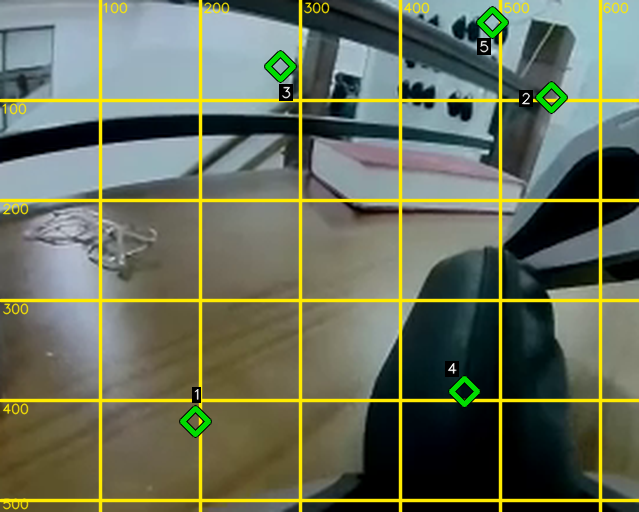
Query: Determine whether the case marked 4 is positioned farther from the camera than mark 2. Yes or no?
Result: No.
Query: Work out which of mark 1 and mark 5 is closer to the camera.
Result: Mark 1.
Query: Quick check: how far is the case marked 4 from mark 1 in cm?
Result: Approximately 11 cm.
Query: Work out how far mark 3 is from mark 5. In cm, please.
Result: Approximately 233 cm.
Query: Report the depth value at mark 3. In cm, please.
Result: Approximately 217 cm.
